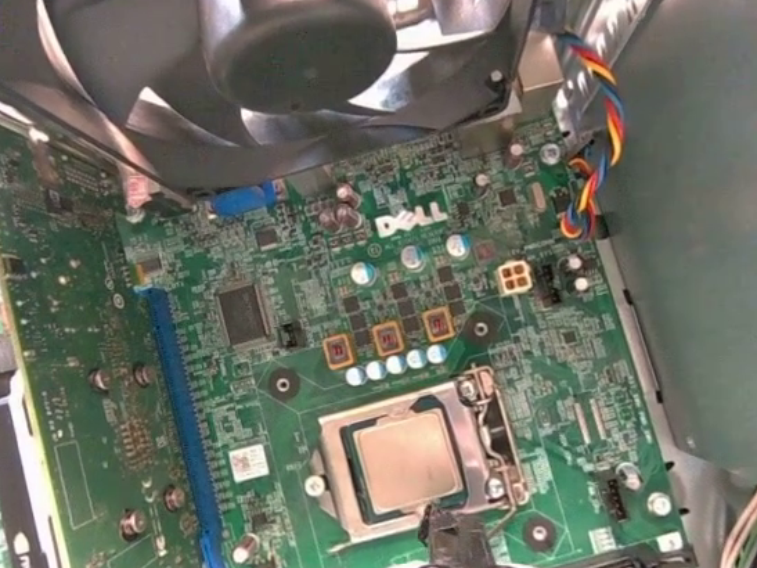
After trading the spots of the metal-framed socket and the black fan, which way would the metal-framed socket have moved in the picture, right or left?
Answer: left
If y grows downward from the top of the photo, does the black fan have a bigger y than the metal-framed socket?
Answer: no
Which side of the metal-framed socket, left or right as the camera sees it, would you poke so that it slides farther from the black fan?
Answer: left
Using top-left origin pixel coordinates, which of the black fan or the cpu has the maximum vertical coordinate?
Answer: the cpu
